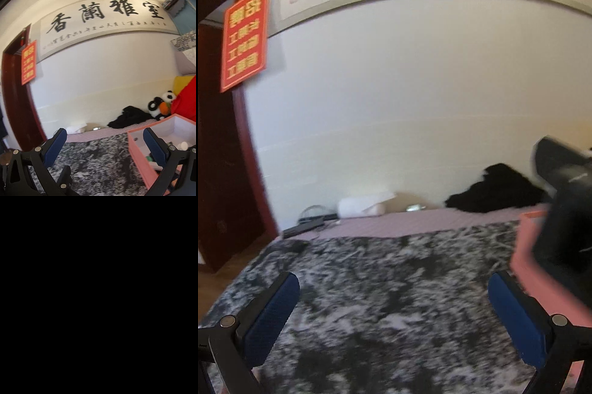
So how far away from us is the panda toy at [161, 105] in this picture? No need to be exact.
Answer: 589 millimetres
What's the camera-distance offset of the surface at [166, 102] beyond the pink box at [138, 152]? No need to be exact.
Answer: 349 millimetres
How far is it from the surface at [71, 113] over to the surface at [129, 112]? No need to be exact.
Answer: 549 millimetres
